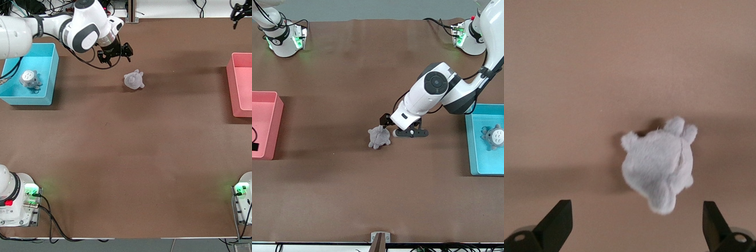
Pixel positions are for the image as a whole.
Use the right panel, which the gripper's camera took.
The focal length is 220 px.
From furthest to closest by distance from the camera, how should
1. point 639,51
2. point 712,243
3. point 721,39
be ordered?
1. point 721,39
2. point 639,51
3. point 712,243

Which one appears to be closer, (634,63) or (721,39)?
(634,63)

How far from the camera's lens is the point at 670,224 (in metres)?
0.326

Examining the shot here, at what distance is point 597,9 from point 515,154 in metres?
0.201

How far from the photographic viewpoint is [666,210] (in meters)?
0.233

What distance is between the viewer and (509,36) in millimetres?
262

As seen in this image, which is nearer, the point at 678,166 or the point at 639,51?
the point at 678,166

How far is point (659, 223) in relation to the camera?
1.056ft

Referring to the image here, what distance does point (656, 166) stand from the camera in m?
0.250

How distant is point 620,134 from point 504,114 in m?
0.138

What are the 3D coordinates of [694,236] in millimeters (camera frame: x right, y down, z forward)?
(102, 174, 337)

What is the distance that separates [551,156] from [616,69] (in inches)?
5.33

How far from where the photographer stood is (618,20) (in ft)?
0.921

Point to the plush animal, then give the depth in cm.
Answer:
[659, 166], 24.9 cm

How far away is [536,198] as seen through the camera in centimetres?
28.6

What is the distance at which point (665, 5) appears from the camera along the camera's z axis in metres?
0.290

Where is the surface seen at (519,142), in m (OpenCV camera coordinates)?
(-0.130, 0.020, 0.276)

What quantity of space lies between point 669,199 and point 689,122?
0.124 m
